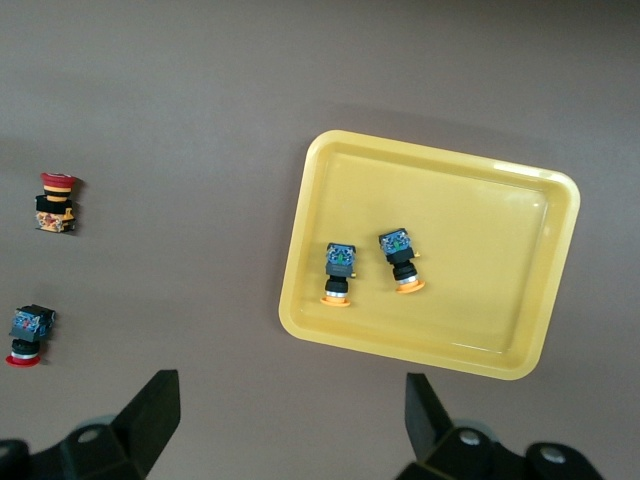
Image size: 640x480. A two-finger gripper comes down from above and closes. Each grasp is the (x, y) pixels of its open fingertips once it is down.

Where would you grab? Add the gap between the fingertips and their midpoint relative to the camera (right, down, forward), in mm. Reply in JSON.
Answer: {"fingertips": [[380, 265], [424, 250]], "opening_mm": 59, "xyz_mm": [101, 21, 492]}

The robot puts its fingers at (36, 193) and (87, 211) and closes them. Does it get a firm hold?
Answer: Yes

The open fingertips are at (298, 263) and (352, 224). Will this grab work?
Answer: No

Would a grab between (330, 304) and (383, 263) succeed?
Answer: No

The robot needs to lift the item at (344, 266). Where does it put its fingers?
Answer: [[318, 270], [362, 275]]

